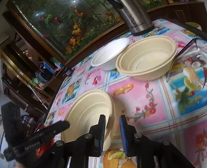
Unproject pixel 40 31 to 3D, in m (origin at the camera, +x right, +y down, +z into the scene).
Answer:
(-1.085, -0.914, 1.181)

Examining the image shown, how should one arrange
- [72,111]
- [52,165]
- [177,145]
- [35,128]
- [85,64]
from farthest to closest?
[35,128]
[85,64]
[72,111]
[177,145]
[52,165]

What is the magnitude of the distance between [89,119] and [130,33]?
49.5cm

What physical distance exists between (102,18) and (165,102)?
4.297 ft

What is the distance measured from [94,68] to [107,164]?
370 mm

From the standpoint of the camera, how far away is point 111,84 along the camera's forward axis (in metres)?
0.264

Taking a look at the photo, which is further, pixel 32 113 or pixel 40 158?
pixel 32 113

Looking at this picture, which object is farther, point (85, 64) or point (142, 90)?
point (85, 64)

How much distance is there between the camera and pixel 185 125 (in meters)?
0.087

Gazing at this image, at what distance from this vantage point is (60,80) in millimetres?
1580

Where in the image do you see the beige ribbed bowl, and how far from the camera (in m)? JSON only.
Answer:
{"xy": [147, 59], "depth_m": 0.233}

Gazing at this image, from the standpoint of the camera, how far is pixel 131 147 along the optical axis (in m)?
0.061

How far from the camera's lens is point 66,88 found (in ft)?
1.700

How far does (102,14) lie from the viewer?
1.026m

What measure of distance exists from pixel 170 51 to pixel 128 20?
29.0 cm

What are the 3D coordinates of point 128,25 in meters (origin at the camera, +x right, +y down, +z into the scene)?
(0.112, -0.278, 0.377)

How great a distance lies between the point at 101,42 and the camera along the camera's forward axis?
1.212 metres

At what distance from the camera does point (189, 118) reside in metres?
0.088

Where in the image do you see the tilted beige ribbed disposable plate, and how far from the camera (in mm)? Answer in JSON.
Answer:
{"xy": [91, 110], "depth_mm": 207}
